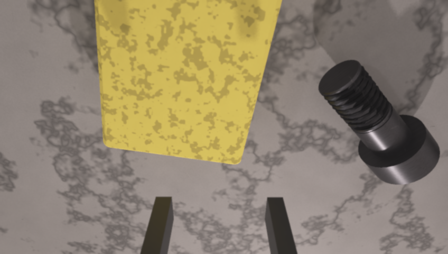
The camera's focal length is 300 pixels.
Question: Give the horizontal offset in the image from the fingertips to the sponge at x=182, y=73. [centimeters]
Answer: It comes to 1.4 cm to the left.

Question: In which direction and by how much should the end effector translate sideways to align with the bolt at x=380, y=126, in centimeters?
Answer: Best guess: 6.8 cm to the right.

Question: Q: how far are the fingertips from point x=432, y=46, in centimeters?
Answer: approx 11.7 cm

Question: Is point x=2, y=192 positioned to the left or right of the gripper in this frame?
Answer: left

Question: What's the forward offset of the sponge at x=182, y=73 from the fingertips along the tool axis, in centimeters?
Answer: The sponge at x=182, y=73 is 2.8 cm ahead.

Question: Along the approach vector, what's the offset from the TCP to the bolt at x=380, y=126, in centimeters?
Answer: Around 3.0 cm forward.

